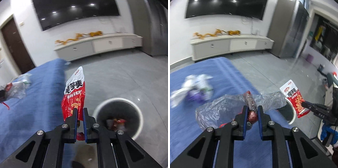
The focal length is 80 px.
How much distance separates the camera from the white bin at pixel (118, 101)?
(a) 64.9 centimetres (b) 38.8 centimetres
b

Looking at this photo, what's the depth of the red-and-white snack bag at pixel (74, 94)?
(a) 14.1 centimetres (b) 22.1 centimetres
a

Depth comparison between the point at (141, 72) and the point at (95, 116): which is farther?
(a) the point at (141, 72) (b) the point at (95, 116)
a

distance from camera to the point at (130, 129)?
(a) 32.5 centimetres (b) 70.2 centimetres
a

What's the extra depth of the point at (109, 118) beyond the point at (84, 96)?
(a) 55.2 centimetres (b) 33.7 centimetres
b

